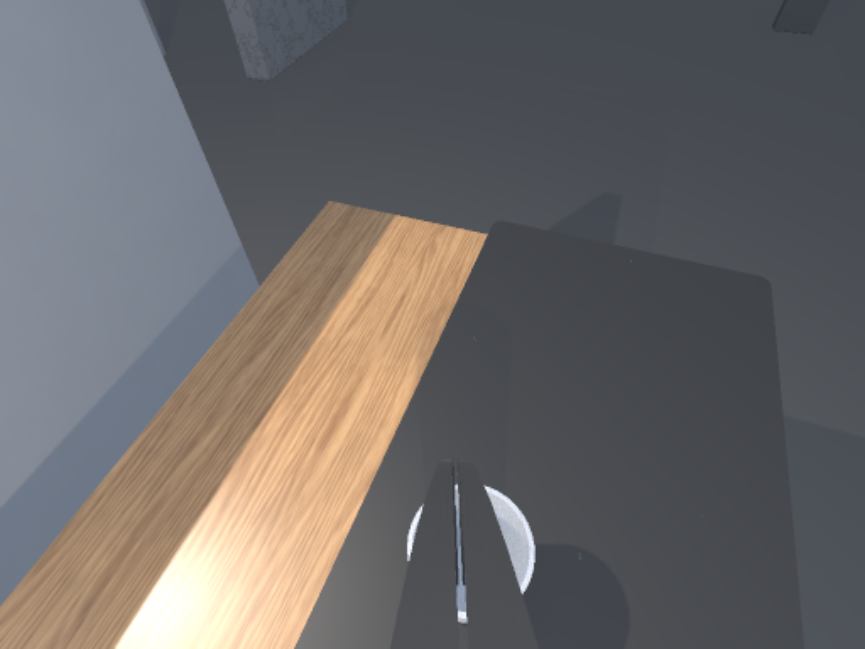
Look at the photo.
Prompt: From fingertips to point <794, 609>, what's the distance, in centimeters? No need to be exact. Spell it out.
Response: Thirty-three centimetres

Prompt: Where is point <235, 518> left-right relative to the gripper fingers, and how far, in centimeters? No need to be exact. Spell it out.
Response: Left: seventeen centimetres

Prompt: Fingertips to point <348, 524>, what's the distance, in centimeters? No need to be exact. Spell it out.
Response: Twenty-five centimetres

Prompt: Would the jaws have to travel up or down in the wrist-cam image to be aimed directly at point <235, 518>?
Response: Down

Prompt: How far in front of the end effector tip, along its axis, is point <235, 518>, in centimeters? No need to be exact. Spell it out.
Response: Fourteen centimetres

